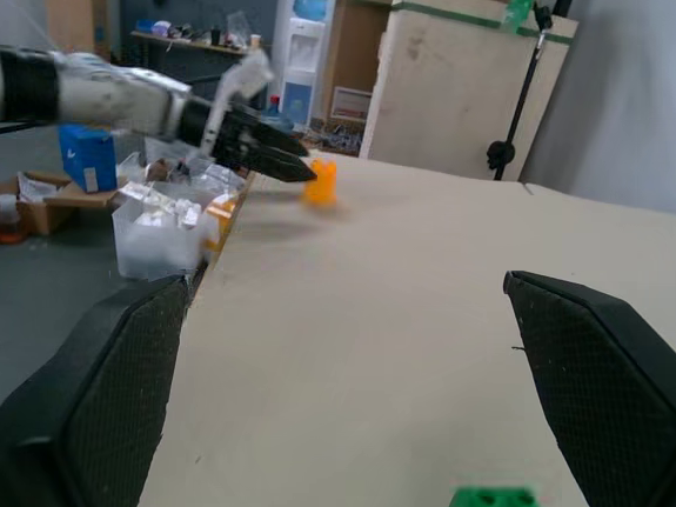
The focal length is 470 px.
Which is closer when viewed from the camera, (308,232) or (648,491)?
(648,491)

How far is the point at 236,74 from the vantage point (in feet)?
1.46

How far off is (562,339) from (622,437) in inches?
0.75

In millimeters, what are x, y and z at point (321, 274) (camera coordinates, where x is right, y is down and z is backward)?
(-14, 17, -384)

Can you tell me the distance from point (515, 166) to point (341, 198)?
852 mm

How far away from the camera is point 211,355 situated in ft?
0.90

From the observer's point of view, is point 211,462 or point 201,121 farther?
point 201,121

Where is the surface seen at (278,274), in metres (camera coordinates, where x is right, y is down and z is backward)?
(-0.048, 0.017, -0.371)

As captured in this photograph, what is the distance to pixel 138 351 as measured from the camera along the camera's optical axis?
2.93 inches

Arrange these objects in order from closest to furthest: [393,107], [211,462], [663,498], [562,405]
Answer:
[663,498] → [562,405] → [211,462] → [393,107]

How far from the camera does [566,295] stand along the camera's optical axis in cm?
8.4

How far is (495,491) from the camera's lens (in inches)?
7.16

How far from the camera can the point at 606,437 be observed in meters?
0.07

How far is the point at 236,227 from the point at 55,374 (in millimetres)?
367

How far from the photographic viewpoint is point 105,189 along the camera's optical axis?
1.47 metres

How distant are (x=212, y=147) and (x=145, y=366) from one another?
40.7cm

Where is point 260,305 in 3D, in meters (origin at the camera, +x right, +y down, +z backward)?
(-0.055, 0.037, -0.329)

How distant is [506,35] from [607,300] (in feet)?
3.81

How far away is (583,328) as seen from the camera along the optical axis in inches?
3.01

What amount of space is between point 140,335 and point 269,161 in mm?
410

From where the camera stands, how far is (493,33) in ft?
3.49

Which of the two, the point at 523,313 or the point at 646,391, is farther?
the point at 523,313

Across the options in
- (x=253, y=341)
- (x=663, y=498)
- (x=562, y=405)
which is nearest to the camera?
(x=663, y=498)
